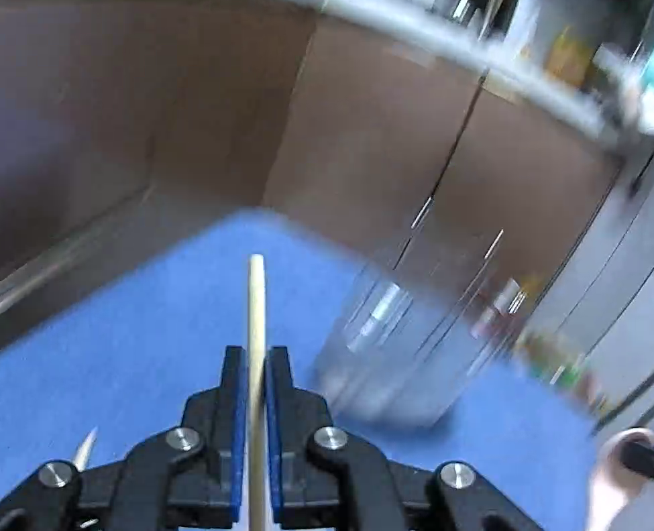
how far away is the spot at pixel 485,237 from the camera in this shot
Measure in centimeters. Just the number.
108.9
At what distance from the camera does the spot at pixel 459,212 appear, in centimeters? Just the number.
107.8
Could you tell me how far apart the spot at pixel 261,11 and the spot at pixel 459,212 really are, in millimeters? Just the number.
716
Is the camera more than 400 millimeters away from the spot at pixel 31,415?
No.
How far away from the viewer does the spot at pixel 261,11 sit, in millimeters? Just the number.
650
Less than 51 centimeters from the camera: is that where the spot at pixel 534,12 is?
No.
